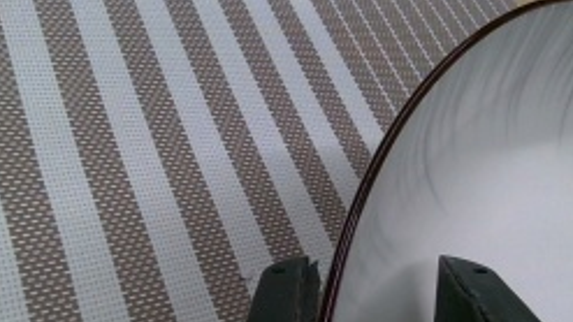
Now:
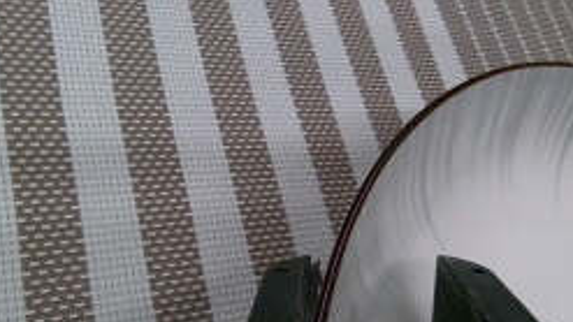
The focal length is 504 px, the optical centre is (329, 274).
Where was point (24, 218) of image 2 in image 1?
[23, 267]
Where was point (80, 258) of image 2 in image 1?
[69, 292]
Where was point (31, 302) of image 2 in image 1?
out of view
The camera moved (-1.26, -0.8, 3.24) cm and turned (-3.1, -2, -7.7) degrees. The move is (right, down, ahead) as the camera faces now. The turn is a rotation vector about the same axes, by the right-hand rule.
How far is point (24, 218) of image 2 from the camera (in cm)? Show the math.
Same point in image 1: (23, 267)
Lens distortion: small
With the camera's turn undone = (23, 267) rotated by (3.1, 2, 7.7) degrees = (51, 201)
Parallax in x = 51 − 24 = 27 px
Pixels from centre = 51 − 329 = -278 px
Depth = (focal length × move right − pixels from centre × move ahead) / parallax = (504 × (-1.26) − (-278) × 3.24) / 27 = (-635.04 − (-900.72)) / 27 = 265.68 / 27 = 9.8 cm
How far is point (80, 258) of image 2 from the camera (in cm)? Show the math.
Same point in image 1: (69, 292)
Lens distortion: small
With the camera's turn undone = (69, 292) rotated by (3.1, 2, 7.7) degrees = (92, 231)
Parallax in y = 231 − 258 = -27 px
Pixels from centre = 231 − 274 = -43 px
Depth = (focal length × move down − pixels from centre × move ahead) / parallax = (504 × (-0.8) − (-43) × 3.24) / (-27) = (-403.2 − (-139.32)) / (-27) = -263.88 / (-27) = 9.8 cm
